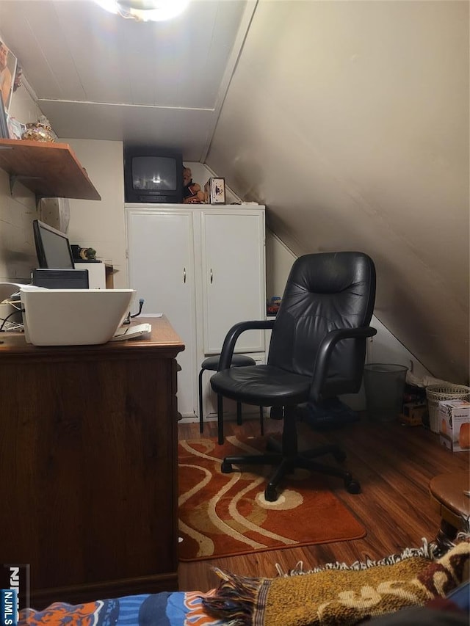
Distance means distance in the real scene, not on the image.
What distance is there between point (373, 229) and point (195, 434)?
5.67 feet

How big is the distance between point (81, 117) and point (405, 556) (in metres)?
2.82

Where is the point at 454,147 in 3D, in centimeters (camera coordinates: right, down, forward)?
(77, -58, 138)

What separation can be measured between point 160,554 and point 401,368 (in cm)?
228

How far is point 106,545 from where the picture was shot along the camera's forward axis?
115cm

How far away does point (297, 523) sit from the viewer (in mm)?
1620

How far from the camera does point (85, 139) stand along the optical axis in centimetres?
291

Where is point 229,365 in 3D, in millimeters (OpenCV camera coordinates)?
(-30, 282, 2123)

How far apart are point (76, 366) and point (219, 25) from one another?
1.56 meters

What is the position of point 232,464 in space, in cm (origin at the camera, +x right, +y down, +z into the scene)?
(-1, 82, 212)

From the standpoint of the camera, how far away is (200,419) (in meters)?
2.71

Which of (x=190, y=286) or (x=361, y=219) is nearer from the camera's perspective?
(x=361, y=219)

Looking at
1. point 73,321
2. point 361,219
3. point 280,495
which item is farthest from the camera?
point 361,219

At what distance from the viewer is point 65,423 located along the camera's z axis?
112 cm

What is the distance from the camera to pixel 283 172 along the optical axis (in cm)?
247

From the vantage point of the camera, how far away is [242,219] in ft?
9.62

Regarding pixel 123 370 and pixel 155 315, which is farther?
pixel 155 315

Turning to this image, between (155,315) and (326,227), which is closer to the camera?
(155,315)

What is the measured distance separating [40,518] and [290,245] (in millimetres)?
2789

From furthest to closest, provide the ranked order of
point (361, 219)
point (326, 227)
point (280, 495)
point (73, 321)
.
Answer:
point (326, 227) > point (361, 219) > point (280, 495) > point (73, 321)

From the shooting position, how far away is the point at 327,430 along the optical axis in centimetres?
269

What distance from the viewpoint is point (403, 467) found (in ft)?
6.93

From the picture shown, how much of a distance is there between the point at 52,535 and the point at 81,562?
117 mm
